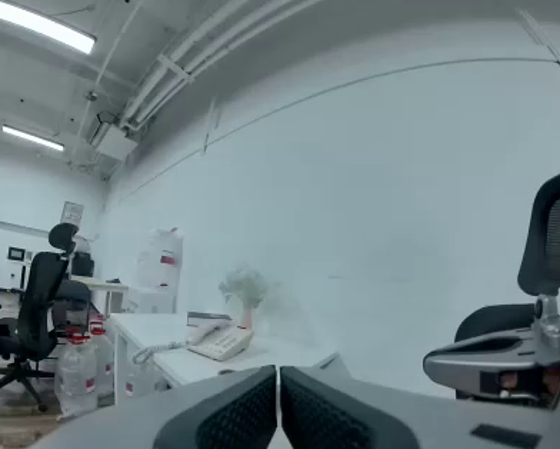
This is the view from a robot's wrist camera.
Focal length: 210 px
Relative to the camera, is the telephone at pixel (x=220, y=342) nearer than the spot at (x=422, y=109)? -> Yes
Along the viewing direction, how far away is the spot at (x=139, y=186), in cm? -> Estimated at 288.7cm.
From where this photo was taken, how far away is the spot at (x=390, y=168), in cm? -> Close to 86.5cm.
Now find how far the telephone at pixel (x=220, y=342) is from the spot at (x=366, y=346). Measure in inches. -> Just about 21.5in.
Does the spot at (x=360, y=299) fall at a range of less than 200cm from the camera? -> Yes
